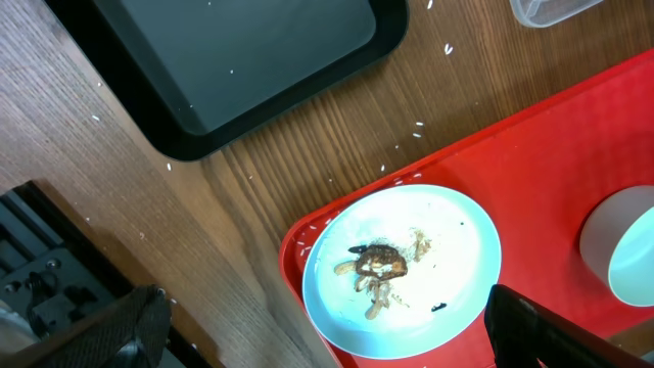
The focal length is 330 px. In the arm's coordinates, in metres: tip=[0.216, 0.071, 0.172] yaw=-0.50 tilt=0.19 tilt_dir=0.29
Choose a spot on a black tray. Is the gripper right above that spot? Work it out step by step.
Black tray: at (187, 132)
Going straight down, the gripper lands at: (296, 153)
Gap right in the image ≈ -0.083 m
Gap up in the image ≈ 0.020 m
Image right, in the arm's axes = (cos(yaw), sin(yaw)) = (cos(-0.50), sin(-0.50)) = (0.878, -0.479)
Image up, in the arm's axes = (-sin(yaw), cos(yaw)) = (0.479, 0.878)
Move = gap right * image right + gap up * image up = -0.083 * (0.878, -0.479) + 0.020 * (0.479, 0.878) = (-0.063, 0.057) m
New position = tip + move = (0.216, 0.071) + (-0.063, 0.057) = (0.153, 0.128) m
Distance to move = sqrt((-0.063)^2 + 0.057^2) = 0.085 m
Lined up (within 0.02 m)? 0.085 >= 0.02, so no
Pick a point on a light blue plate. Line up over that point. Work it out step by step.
Light blue plate: at (432, 209)
Going straight down, the gripper lands at: (296, 153)
Gap right in the image ≈ 0.119 m
Gap up in the image ≈ -0.050 m
Image right, in the arm's axes = (cos(yaw), sin(yaw)) = (cos(-0.50), sin(-0.50)) = (0.878, -0.479)
Image up, in the arm's axes = (-sin(yaw), cos(yaw)) = (0.479, 0.878)
Move = gap right * image right + gap up * image up = 0.119 * (0.878, -0.479) + (-0.050) * (0.479, 0.878) = (0.081, -0.101) m
New position = tip + move = (0.216, 0.071) + (0.081, -0.101) = (0.297, -0.030) m
Distance to move = sqrt(0.081^2 + (-0.101)^2) = 0.129 m
Lined up before the move (within 0.02 m)? 0.129 >= 0.02, so no
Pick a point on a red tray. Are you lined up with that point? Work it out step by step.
Red tray: at (564, 153)
Going straight down, the gripper lands at: (296, 153)
Gap right in the image ≈ 0.245 m
Gap up in the image ≈ -0.004 m
Image right, in the arm's axes = (cos(yaw), sin(yaw)) = (cos(-0.50), sin(-0.50)) = (0.878, -0.479)
Image up, in the arm's axes = (-sin(yaw), cos(yaw)) = (0.479, 0.878)
Move = gap right * image right + gap up * image up = 0.245 * (0.878, -0.479) + (-0.004) * (0.479, 0.878) = (0.213, -0.121) m
New position = tip + move = (0.216, 0.071) + (0.213, -0.121) = (0.429, -0.050) m
Distance to move = sqrt(0.213^2 + (-0.121)^2) = 0.245 m
Lined up (within 0.02 m)? 0.245 >= 0.02, so no
